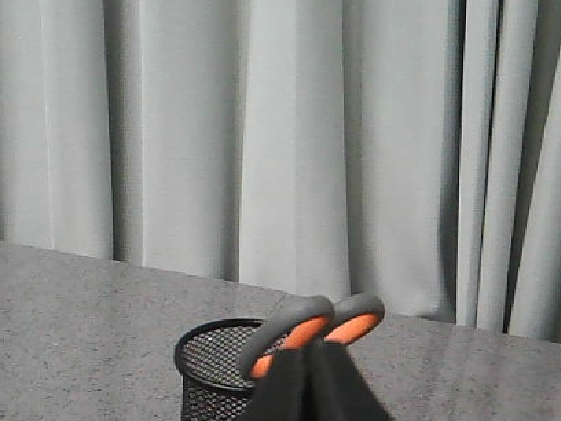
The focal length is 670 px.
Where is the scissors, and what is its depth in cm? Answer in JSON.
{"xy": [308, 318], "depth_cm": 33.0}
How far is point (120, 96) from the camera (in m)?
0.763
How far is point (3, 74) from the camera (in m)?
0.790
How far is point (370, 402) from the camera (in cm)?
9.1
